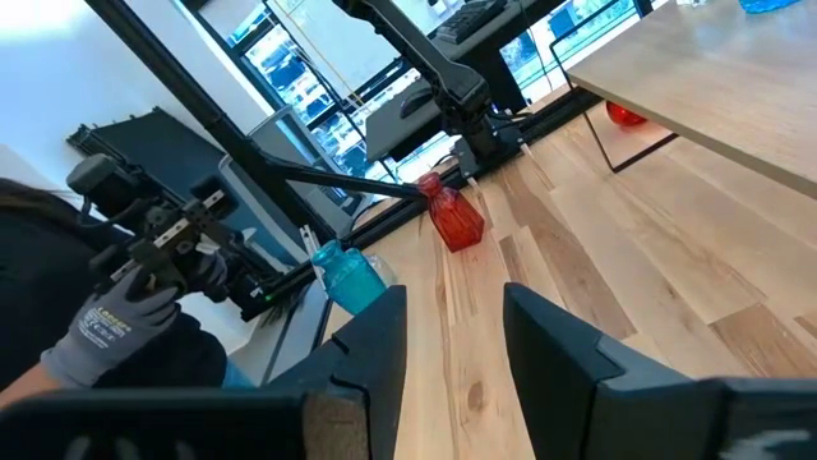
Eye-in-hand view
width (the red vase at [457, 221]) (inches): 2.1
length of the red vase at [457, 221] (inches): 4.7
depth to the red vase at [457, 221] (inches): 23.2
